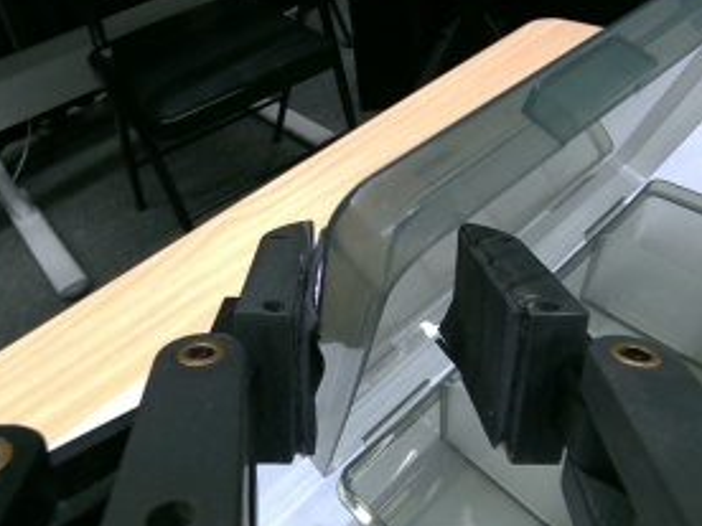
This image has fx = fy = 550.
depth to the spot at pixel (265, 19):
114.1 cm
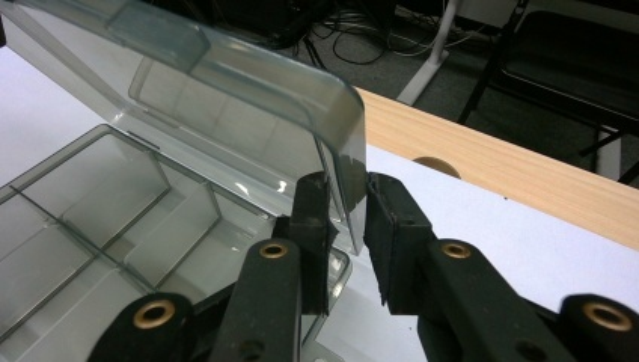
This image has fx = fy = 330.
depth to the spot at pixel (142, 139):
21.5 cm
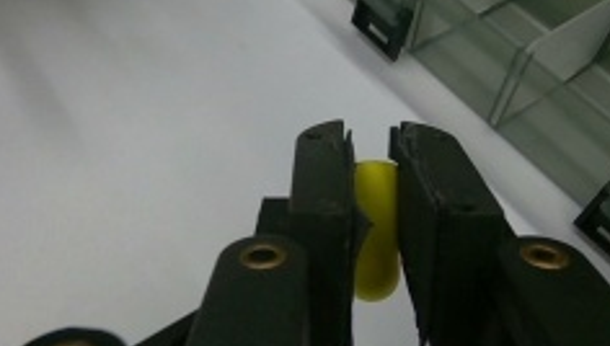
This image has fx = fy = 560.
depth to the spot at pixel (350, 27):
24.2 cm
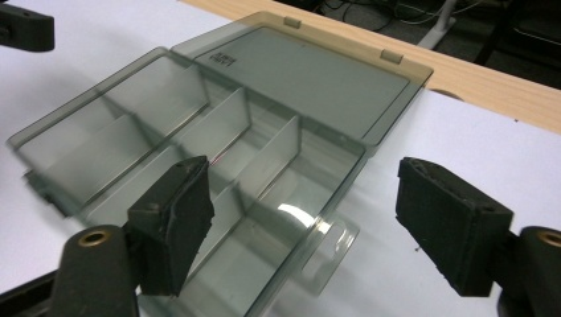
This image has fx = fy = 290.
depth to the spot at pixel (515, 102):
27.4 cm
